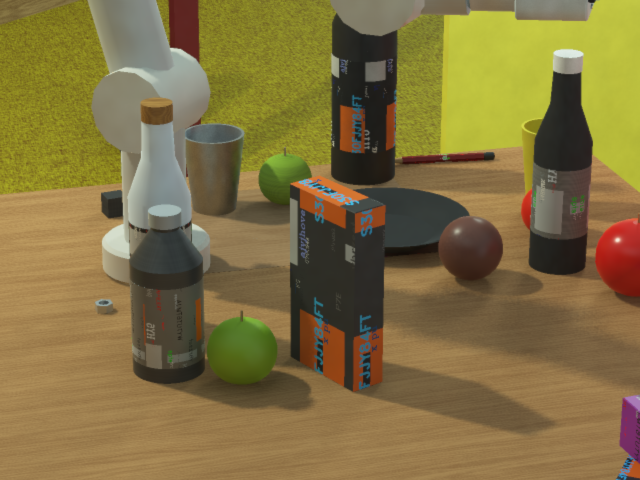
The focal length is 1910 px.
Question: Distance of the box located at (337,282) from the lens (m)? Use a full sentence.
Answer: The distance between the lens and the box located at (337,282) is 1.71 metres.

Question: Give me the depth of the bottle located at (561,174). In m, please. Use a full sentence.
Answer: The camera is separated from the bottle located at (561,174) by 1.95 metres.

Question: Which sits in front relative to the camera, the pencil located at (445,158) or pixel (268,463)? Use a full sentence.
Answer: Of the pencil located at (445,158) and pixel (268,463), the camera is closer to pixel (268,463).

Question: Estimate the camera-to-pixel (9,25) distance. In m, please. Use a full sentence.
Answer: Pixel (9,25) lies at roughly 6.19 metres from the camera.

